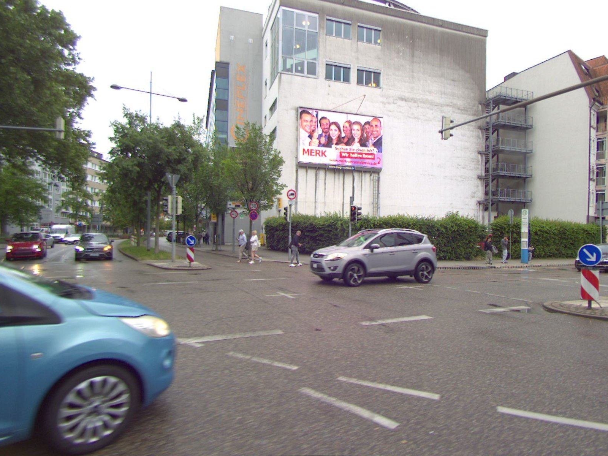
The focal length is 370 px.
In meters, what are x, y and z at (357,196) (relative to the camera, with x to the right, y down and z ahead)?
(5.68, -3.27, 39.93)

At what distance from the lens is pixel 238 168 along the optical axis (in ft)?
78.1

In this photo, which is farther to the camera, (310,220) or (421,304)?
(310,220)

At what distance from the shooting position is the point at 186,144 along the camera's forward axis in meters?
21.6

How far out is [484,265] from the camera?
21.1 metres

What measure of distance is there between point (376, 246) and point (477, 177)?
38554 mm

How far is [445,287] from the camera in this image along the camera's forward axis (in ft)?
34.5

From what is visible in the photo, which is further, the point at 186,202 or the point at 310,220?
the point at 186,202

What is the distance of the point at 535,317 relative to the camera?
7.53 m

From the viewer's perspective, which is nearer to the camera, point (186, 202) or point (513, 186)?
point (186, 202)

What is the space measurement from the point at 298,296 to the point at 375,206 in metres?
33.2

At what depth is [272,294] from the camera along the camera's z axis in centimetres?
879

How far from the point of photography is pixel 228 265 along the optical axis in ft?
52.5

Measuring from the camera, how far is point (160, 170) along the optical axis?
854 inches

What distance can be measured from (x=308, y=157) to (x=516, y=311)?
31.9m

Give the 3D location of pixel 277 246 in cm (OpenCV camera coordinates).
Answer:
(-230, 157, 3275)

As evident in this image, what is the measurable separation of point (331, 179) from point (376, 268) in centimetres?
2851

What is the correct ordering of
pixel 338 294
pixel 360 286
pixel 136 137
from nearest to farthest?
pixel 360 286, pixel 338 294, pixel 136 137

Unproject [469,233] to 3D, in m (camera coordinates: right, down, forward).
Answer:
(11.02, 0.38, 24.55)

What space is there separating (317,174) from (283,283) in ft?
95.3

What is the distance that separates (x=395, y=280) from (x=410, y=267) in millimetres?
618

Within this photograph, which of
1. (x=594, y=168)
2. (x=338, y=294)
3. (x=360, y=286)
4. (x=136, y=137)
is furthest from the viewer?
(x=594, y=168)

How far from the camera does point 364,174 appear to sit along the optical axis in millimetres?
40200
